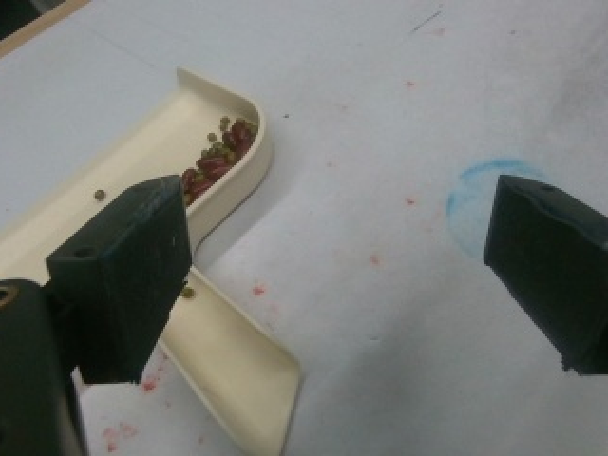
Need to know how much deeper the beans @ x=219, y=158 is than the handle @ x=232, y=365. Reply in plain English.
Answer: Taking the handle @ x=232, y=365 as the reference, the beans @ x=219, y=158 is farther away by 0.054 m.
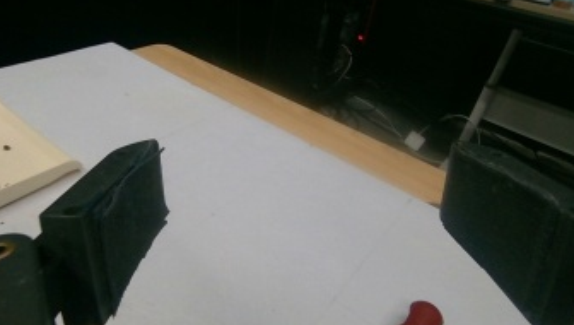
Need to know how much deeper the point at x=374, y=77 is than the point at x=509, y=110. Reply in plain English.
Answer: Taking the point at x=509, y=110 as the reference, the point at x=374, y=77 is farther away by 0.514 m.
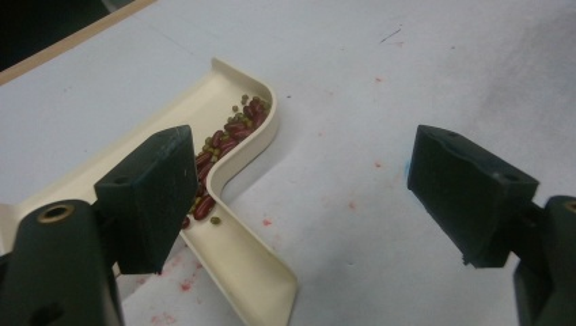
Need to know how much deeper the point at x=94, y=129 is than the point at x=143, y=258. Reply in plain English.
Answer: Taking the point at x=143, y=258 as the reference, the point at x=94, y=129 is farther away by 0.163 m.
